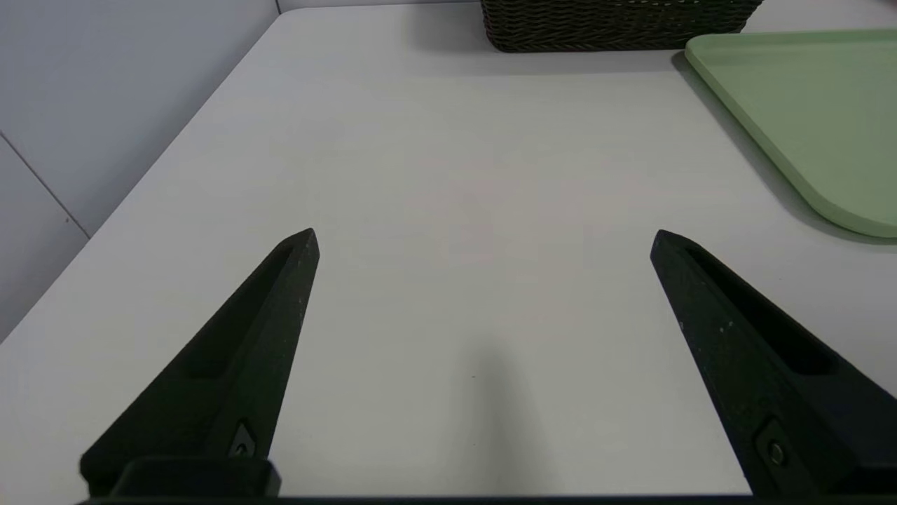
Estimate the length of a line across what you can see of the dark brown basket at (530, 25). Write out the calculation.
True size: about 23.7 cm
Opposite edges: (485, 25), (743, 25)
Size in the image = 743 - 485 = 258 px
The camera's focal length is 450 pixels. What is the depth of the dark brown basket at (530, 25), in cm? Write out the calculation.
Distance = focal length * true size / size in the image = 450 * 23.7 / 258 = 41.3 cm
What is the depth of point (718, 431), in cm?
17.1
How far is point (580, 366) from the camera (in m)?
0.194
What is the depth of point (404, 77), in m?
0.407
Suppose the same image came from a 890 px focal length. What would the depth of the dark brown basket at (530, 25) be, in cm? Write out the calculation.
Distance = focal length * true size / size in the image = 890 * 23.7 / 258 = 81.8 cm
